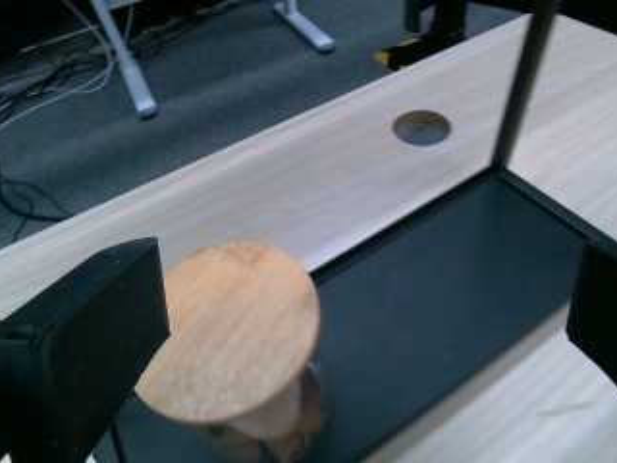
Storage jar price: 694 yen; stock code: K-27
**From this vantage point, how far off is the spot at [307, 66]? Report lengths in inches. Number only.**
65.5

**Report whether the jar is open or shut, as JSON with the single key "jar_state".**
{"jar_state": "shut"}

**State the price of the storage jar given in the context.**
694 yen

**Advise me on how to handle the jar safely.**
Grip the jar gently but firmly and keep it upright, since its clear body may be breakable.

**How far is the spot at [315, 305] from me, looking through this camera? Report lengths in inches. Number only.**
5.6

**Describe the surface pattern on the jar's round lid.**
The lid has a light brown wood grain pattern.

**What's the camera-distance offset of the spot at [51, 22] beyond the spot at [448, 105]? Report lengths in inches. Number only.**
54.1

